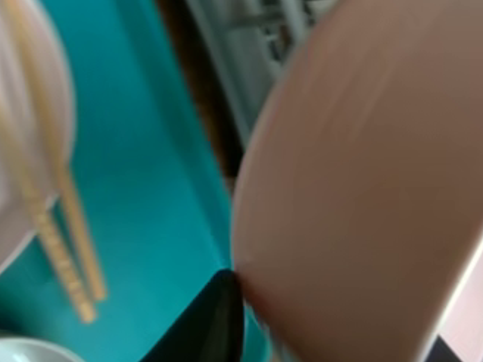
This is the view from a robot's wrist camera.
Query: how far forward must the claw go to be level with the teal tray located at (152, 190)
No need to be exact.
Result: 0.17 m from the fingertips.
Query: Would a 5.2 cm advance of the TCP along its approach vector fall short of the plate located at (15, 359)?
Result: yes
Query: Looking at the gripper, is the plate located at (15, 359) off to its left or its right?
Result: Left, as far as I can tell.
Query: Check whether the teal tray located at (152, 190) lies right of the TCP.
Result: no
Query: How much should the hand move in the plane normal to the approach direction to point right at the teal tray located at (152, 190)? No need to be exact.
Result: Go 0.09 m left and 0.09 m down.
